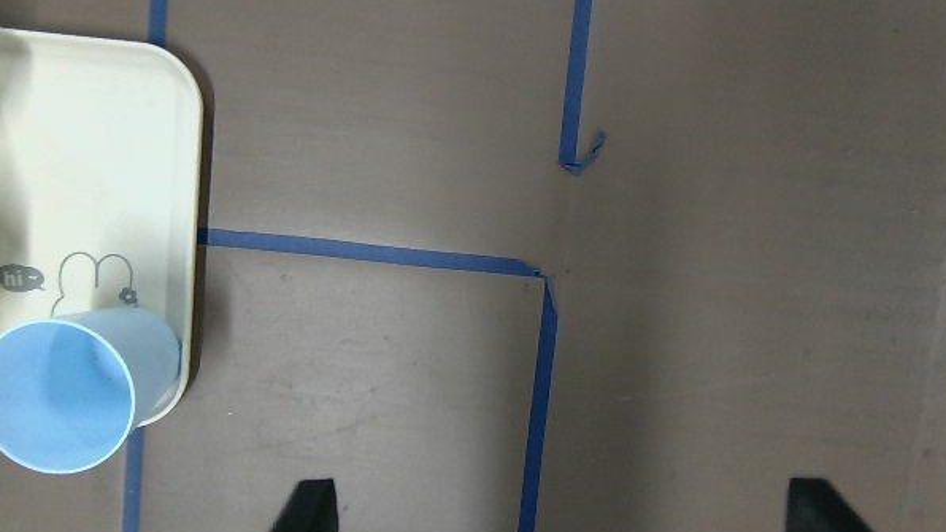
What lateral offset do the fingertips have to make up to be aligned with the cup in inches? Positive means right.

-10.2

In this picture, how far from the camera is the cup in inches?

16.7

